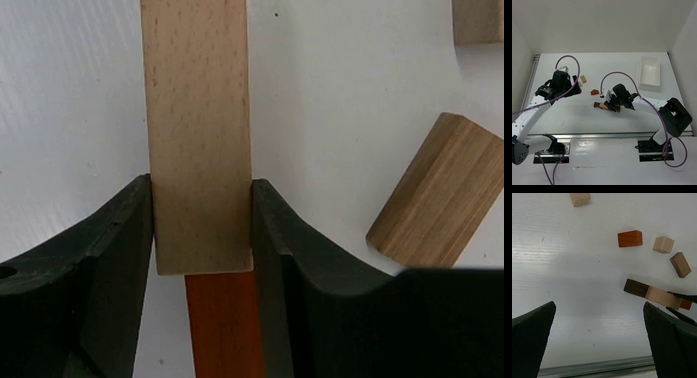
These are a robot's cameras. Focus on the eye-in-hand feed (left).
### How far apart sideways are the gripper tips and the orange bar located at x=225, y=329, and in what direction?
0.8 cm to the right

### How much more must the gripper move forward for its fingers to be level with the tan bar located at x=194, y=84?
1.4 cm

